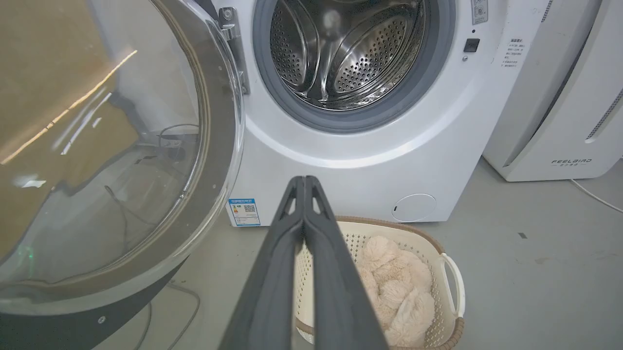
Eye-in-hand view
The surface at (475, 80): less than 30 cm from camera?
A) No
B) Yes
A)
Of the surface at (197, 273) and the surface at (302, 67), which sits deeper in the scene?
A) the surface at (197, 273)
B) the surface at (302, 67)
B)
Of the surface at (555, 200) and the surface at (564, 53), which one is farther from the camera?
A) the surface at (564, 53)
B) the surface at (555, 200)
B)
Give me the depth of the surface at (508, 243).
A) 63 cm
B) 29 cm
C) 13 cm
A)
